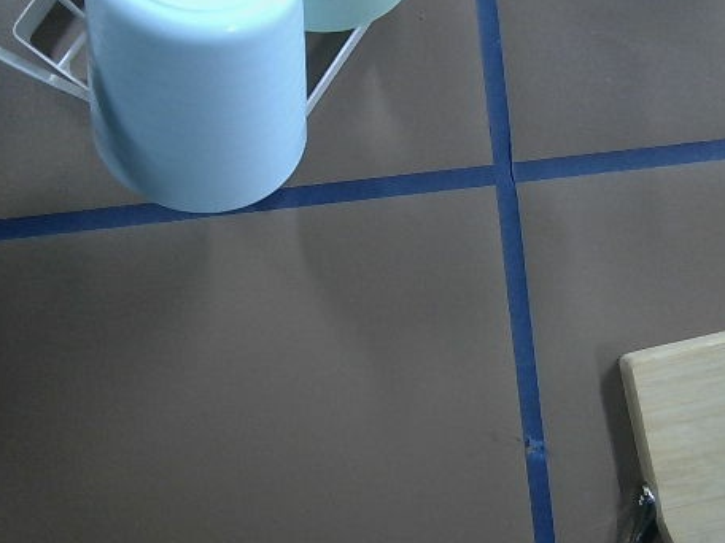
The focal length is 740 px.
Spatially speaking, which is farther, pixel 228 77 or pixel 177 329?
pixel 177 329

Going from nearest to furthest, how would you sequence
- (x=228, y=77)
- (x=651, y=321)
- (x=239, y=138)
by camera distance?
(x=228, y=77)
(x=239, y=138)
(x=651, y=321)

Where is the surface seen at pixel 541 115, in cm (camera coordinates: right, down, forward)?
(8.6, -7.5, 35.1)

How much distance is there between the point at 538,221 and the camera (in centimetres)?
35.2

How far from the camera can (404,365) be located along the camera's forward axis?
0.36 meters

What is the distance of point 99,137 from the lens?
253mm

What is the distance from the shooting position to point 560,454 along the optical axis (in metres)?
0.35

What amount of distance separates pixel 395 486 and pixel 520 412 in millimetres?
70

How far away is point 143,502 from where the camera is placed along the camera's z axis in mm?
362

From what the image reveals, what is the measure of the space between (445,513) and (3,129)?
28.0cm

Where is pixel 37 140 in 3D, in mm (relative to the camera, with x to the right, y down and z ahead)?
(-154, -62, 362)

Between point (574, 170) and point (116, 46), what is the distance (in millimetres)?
223

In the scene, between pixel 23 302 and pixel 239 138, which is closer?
pixel 239 138

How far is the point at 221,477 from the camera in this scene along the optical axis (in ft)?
1.18

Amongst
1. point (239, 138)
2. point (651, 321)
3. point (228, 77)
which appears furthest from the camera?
point (651, 321)

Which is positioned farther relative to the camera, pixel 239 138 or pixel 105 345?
pixel 105 345

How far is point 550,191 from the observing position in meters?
0.35

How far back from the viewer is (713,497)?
1.110 feet

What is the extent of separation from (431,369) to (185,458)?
0.411ft

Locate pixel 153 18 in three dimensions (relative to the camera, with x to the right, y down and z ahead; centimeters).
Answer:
(-5.4, -6.6, 19.5)

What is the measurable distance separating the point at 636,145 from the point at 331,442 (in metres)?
0.20

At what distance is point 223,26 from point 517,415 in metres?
0.23

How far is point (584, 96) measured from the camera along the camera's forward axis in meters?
0.35
